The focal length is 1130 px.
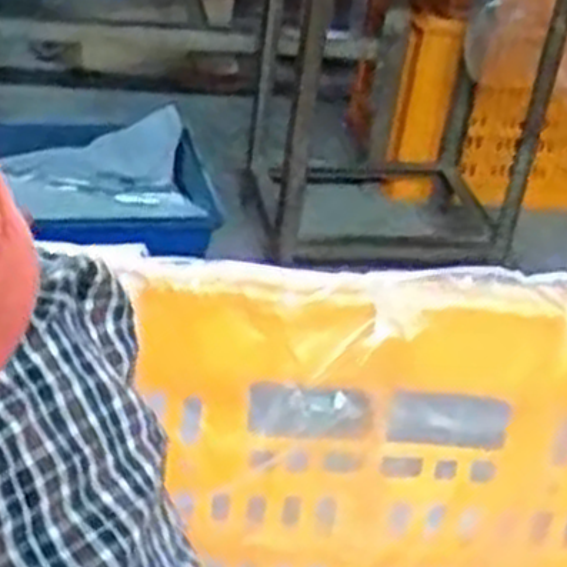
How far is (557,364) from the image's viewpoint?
1.261 feet

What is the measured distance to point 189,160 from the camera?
5.299 ft

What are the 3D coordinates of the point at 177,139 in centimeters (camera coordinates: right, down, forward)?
(-15.2, -20.6, 162.5)

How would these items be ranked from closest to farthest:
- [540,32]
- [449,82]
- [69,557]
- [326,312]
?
1. [69,557]
2. [326,312]
3. [540,32]
4. [449,82]

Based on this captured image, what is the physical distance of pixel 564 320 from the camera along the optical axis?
374 mm

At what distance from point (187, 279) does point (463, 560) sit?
0.155 m

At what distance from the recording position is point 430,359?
1.250 feet

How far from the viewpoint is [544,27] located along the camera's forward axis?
4.541 ft

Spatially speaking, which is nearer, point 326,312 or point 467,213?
point 326,312

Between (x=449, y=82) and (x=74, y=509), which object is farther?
(x=449, y=82)

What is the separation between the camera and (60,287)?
0.824 feet

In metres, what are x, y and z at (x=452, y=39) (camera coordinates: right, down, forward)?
(0.225, -0.328, 1.563)

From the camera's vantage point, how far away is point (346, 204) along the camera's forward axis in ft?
5.755

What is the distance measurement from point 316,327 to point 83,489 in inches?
5.33

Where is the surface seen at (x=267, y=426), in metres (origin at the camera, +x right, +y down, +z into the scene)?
(-0.005, 0.049, 0.384)

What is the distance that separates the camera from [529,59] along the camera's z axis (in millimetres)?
1414

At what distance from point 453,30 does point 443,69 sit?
52 mm

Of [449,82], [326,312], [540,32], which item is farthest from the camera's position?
[449,82]

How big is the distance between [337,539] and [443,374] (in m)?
0.079

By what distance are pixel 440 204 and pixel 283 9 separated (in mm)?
358

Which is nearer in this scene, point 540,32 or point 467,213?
point 540,32

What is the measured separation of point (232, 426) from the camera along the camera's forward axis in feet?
1.258
